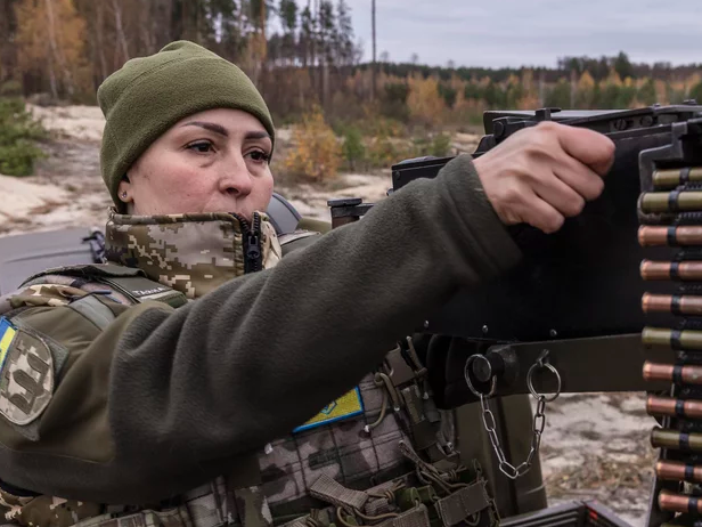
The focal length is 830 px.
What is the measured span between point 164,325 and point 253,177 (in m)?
0.82

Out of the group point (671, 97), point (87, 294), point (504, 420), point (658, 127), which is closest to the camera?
point (658, 127)

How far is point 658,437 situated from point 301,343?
0.70 metres

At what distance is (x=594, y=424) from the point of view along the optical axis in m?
6.60

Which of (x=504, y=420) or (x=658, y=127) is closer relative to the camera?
(x=658, y=127)

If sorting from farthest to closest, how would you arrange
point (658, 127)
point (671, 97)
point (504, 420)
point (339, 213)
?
point (671, 97) > point (504, 420) > point (339, 213) > point (658, 127)

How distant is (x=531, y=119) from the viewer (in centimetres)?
177

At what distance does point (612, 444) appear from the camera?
20.4ft

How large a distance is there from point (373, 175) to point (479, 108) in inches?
845

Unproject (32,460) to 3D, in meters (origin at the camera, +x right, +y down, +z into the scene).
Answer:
(-0.69, 0.43, 1.90)

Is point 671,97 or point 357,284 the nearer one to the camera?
point 357,284

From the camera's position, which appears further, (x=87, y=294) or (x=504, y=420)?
(x=504, y=420)

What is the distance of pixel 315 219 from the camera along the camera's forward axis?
11.7 ft

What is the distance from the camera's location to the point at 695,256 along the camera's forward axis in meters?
1.42

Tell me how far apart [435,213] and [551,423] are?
551 centimetres

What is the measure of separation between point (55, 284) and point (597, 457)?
15.7 feet

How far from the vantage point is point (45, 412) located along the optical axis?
5.92 ft

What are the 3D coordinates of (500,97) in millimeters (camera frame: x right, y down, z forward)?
(7520, -8315, 41036)

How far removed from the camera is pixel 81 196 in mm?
15966

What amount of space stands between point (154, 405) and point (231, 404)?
169 mm

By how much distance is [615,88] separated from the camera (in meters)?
39.9

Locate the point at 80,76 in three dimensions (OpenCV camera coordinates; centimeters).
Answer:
(-1177, -819, 3815)

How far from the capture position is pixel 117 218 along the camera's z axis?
2338 millimetres
